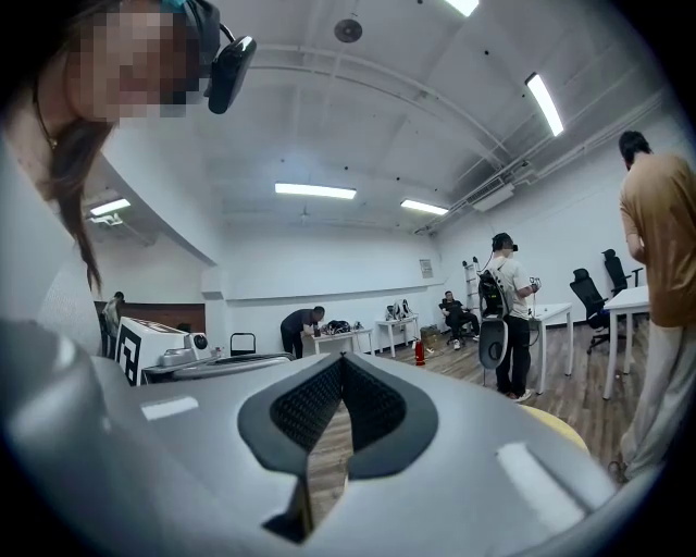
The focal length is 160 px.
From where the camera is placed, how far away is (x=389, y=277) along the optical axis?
3.596m

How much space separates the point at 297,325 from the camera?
259.9 centimetres

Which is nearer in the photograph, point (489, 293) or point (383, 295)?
point (489, 293)

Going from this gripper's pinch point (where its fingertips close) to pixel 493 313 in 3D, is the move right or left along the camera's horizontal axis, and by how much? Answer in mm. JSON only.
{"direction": "right", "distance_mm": 1307}

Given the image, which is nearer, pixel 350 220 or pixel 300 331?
pixel 300 331

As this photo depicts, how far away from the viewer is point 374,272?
3.519m

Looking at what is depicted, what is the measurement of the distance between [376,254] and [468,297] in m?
2.389

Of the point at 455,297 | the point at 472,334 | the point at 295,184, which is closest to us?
the point at 295,184

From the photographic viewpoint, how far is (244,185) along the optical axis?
2271mm

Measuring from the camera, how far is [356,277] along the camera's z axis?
3.381m

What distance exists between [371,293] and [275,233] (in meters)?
2.336

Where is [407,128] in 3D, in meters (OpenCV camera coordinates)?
(0.862, -1.961, 1.732)

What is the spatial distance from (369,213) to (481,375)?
3.394m

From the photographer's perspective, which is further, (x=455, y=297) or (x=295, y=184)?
(x=455, y=297)

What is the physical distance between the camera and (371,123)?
166.9 centimetres

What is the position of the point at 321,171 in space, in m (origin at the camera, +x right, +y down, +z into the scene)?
(-0.359, -1.602, 2.346)

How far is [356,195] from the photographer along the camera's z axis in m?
2.943

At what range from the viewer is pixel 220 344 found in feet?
7.822

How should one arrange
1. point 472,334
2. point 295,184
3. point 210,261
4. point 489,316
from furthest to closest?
point 472,334
point 210,261
point 295,184
point 489,316

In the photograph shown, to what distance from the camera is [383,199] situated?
312.9 cm

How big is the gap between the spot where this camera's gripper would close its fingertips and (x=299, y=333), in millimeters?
2864

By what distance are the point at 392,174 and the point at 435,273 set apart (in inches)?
108.20

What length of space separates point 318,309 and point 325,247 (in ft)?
4.321

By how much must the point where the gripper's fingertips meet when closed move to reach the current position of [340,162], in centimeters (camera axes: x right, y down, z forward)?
(-4.1, -173.8, 213.6)

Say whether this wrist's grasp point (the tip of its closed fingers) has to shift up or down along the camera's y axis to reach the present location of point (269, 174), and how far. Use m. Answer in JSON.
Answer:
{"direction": "up", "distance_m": 1.580}

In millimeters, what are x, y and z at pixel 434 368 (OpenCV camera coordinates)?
(1298, 1377, 1987)

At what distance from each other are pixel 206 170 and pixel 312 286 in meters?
2.680
